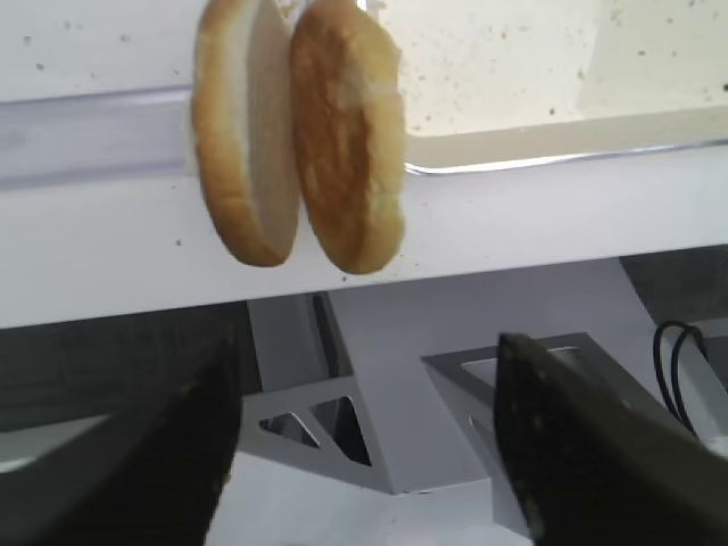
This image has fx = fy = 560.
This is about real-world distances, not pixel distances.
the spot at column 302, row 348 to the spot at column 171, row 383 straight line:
0.60 m
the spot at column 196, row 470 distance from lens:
0.09 m
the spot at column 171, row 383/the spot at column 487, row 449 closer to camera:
the spot at column 171, row 383
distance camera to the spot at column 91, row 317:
0.26 m
